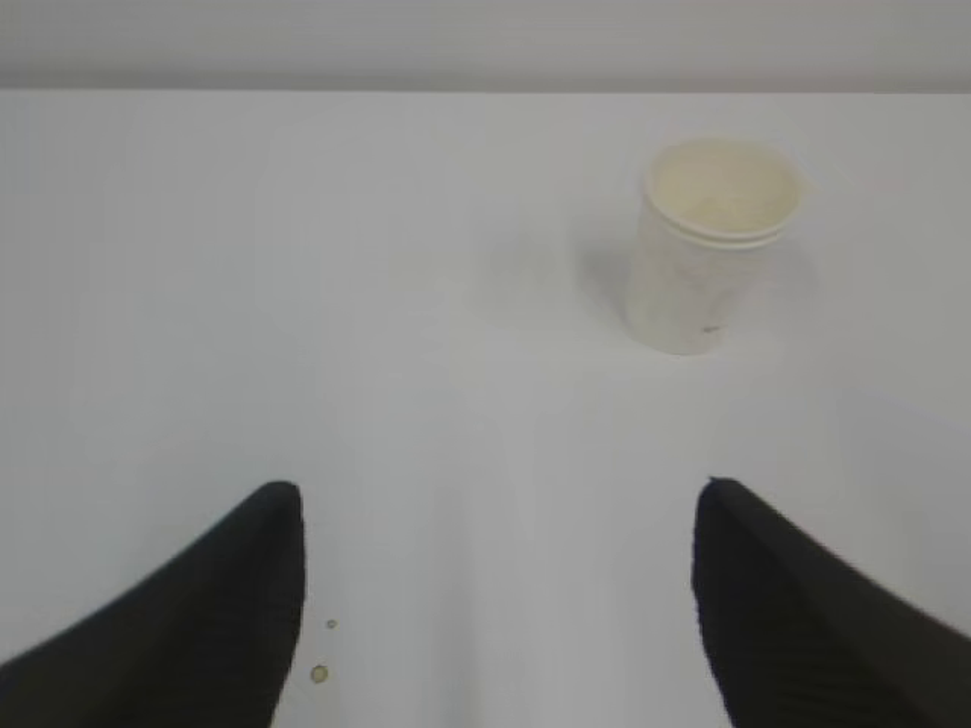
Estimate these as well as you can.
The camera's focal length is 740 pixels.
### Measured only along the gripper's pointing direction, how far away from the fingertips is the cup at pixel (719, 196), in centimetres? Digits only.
27.3

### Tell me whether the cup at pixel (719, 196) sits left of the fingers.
No

